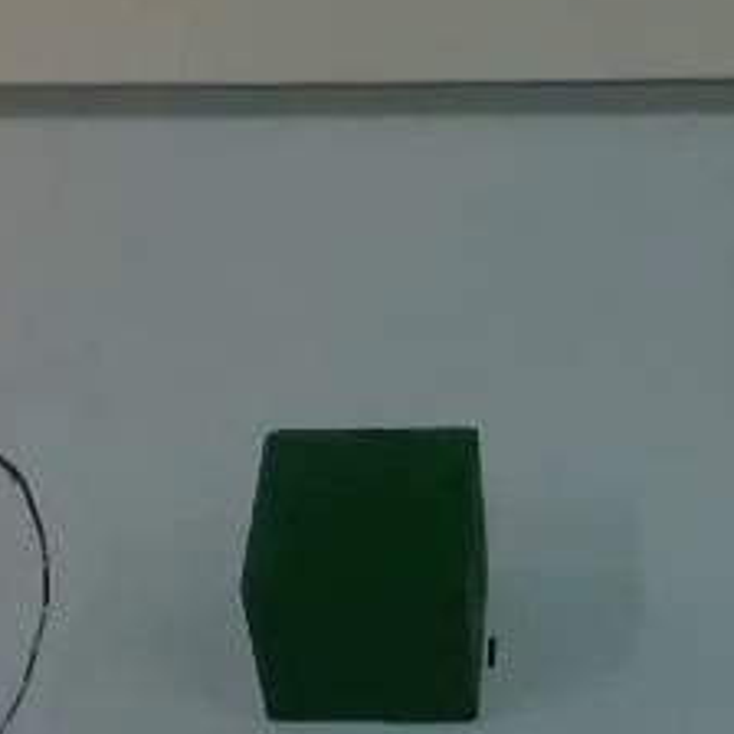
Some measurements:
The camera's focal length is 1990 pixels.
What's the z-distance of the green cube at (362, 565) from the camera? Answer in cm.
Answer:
42.3 centimeters
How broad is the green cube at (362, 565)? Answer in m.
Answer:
0.052 meters
